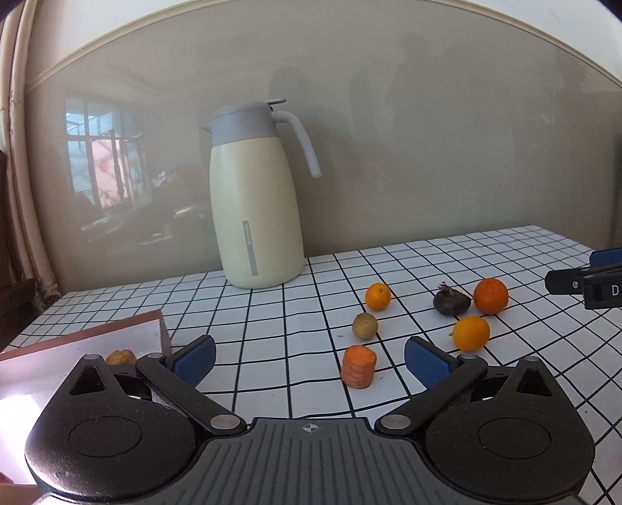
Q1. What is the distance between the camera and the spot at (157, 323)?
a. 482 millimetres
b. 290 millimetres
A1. b.

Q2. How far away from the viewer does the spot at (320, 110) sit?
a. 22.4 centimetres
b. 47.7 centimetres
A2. b.

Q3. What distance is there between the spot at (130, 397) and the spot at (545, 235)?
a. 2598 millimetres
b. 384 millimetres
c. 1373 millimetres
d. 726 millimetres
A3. d.

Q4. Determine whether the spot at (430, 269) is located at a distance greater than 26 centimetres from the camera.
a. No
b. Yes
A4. b.

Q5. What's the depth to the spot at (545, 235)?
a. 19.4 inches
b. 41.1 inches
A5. a.

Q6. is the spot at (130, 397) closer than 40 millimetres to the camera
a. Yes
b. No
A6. b.

